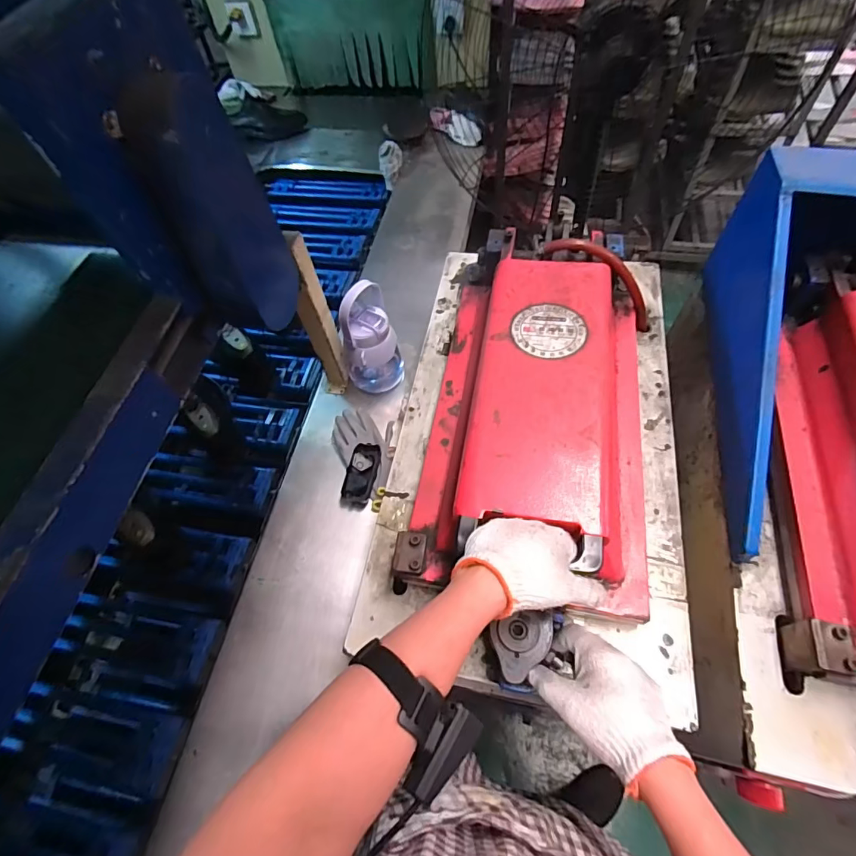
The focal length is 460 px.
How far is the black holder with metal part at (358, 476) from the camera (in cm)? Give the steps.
Opposite edges: (370, 443), (352, 508)
True span ~ 12.1 cm
Span in pixels = sqrt((370 - 352)**2 + (508 - 443)**2) = 67 px
Distance from the camera = focal length * true span / span in pixels = 460 * 12.1 / 67 = 83.1 cm
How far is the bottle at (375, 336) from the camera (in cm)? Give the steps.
Opposite edges: (354, 283), (383, 393)
True span ~ 21.3 cm
Span in pixels = sqrt((383 - 354)**2 + (393 - 283)**2) = 114 px
Distance from the camera = focal length * true span / span in pixels = 460 * 21.3 / 114 = 85.9 cm
